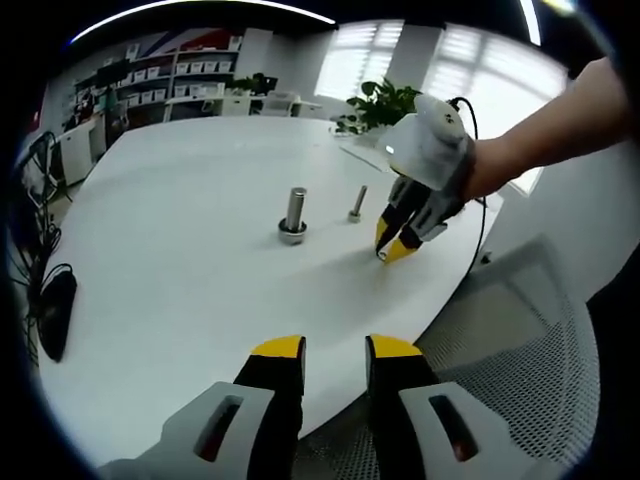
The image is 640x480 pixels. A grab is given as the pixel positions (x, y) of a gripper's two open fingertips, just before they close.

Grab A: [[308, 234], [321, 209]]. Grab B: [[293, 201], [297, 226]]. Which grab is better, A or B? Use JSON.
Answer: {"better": "B", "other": "misses"}

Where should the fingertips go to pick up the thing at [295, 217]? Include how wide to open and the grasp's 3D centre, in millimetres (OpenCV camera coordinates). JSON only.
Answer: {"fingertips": [[276, 204], [313, 223]], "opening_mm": 55, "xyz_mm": [-46, -36, 247]}

